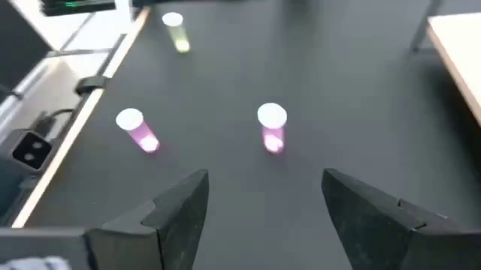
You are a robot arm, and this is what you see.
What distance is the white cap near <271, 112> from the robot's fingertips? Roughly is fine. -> 6 inches
